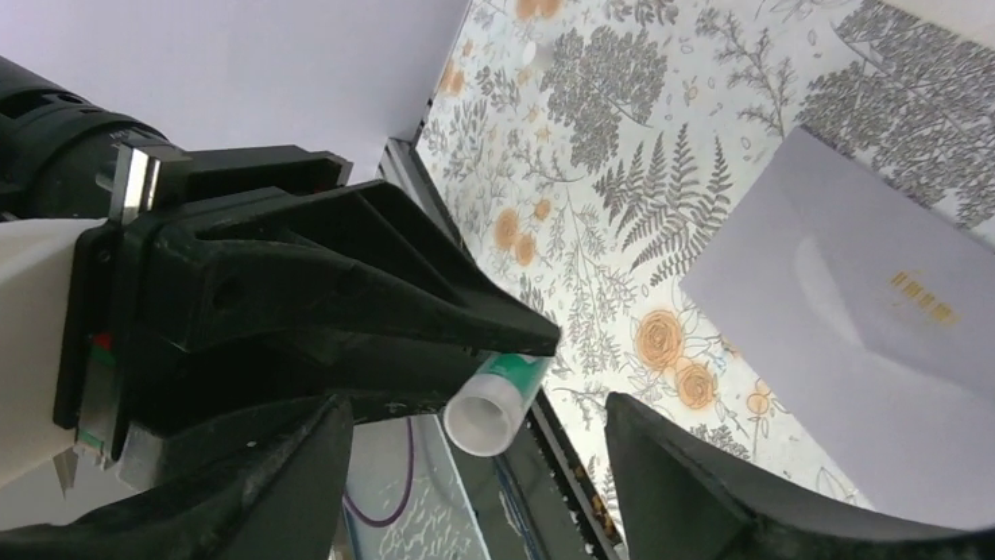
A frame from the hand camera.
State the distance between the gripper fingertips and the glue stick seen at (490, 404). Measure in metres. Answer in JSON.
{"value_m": 0.010}
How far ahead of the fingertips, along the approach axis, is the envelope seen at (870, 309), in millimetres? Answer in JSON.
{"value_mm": 99}
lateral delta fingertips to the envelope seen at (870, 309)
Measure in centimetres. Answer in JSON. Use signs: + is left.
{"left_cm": -18.2}
